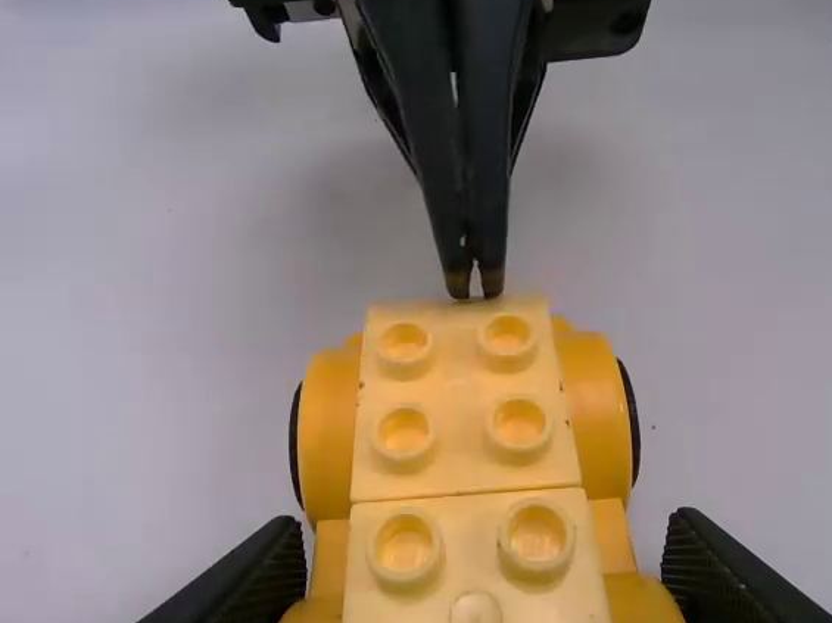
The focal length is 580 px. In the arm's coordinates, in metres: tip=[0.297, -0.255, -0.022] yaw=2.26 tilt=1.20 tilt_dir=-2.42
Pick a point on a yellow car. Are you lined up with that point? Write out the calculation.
Yellow car: at (467, 464)
Going straight down, the gripper lands at: (486, 545)
Error right in the image: about -0.001 m
Error up in the image: about 0.002 m
Image right, in the arm's axes = (cos(yaw), sin(yaw)) = (cos(2.26), sin(2.26)) = (-0.636, 0.772)
Image up, in the arm's axes = (-sin(yaw), cos(yaw)) = (-0.772, -0.636)
Move = error right * image right + error up * image up = -0.001 * (-0.636, 0.772) + 0.002 * (-0.772, -0.636) = (-0.001, -0.002) m
New position = tip + move = (0.297, -0.255) + (-0.001, -0.002) = (0.296, -0.257) m
Distance to move = sqrt((-0.001)^2 + (-0.002)^2) = 0.002 m
Lined up (within 0.02 m)? 0.002 < 0.02, so yes
